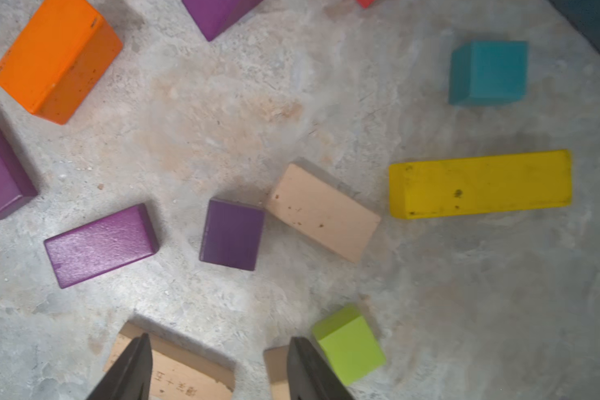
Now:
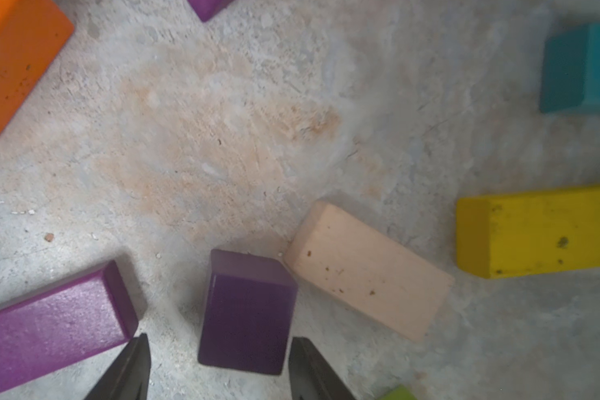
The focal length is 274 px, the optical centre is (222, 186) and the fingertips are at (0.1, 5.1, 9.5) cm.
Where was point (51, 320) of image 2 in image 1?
[102, 239]
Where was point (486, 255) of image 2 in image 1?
[402, 201]
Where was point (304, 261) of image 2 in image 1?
[273, 201]
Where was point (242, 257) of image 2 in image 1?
[232, 202]
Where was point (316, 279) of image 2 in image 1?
[281, 214]
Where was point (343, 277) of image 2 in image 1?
[300, 214]
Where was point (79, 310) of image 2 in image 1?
[121, 234]
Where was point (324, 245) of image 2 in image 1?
[287, 191]
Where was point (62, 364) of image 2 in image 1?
[108, 269]
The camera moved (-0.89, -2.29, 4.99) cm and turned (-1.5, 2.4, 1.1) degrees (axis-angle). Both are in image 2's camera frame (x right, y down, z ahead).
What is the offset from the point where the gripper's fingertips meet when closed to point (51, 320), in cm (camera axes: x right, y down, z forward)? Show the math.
Same point in image 1: (102, 239)
Lens distortion: small
Corrected for the turn = (102, 239) rotated by (1.5, -2.4, -1.1) degrees = (90, 235)
Shift in y = 235 - 320 = -85 px
Pixels from centre = 235 - 186 = 49 px
Depth = (focal length × move down - pixels from centre × move ahead) / shift = (274 × (-2.29) - 49 × 4.99) / (-85) = (-627.46 - 244.51) / (-85) = -871.97 / (-85) = 10.3 cm
Right of the camera ≈ -6.4 cm
Down from the camera ≈ 4.7 cm
From the fingertips = (right, down, depth) - fingertips = (-6.4, 4.7, 10.3) - (0.1, 5.1, 9.5) = (-6.5, -0.4, 0.8) cm
If I closed now, would that point be between the fingertips? no
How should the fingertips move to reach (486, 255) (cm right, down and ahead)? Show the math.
Same point in image 1: (402, 201)
Lens distortion: small
Corrected for the turn = (402, 201) rotated by (1.5, -2.4, -1.1) degrees = (386, 190)
Shift in x = 386 - 486 = -100 px
Pixels from centre = 386 - 222 = 164 px
Depth = (focal length × move right - pixels from centre × move ahead) / shift = (274 × (-0.89) - 164 × 4.99) / (-100) = (-243.86 - 818.36) / (-100) = -1062.22 / (-100) = 10.6 cm
Right of the camera ≈ 10.3 cm
Down from the camera ≈ 2.5 cm
From the fingertips = (right, down, depth) - fingertips = (10.3, 2.5, 10.6) - (0.1, 5.1, 9.5) = (10.2, -2.6, 1.1) cm
If I closed now, would that point be between the fingertips? no
